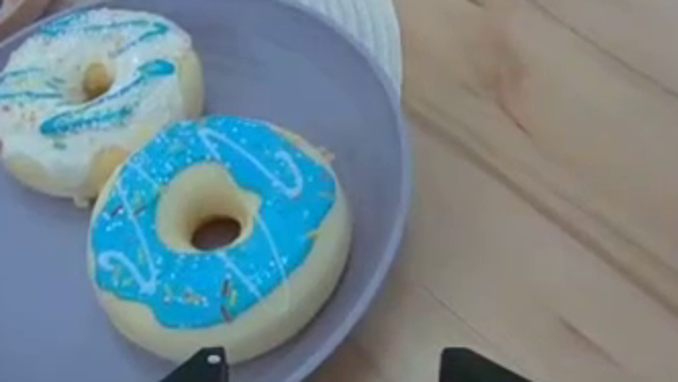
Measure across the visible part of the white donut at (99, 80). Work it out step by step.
Actual size ≈ 8.1 cm
Opposite edges: (2, 162), (177, 24)
Size in the image = sqrt((177 - 2)^2 + (162 - 24)^2) = 223 px
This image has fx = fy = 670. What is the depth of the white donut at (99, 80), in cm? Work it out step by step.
Distance = focal length * actual size / size in the image = 670 * 8.1 / 223 = 24.3 cm
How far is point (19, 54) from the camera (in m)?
0.252
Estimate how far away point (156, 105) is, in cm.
22.9
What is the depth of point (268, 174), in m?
0.201
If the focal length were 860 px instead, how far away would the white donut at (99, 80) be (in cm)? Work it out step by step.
Distance = focal length * actual size / size in the image = 860 * 8.1 / 223 = 31.2 cm
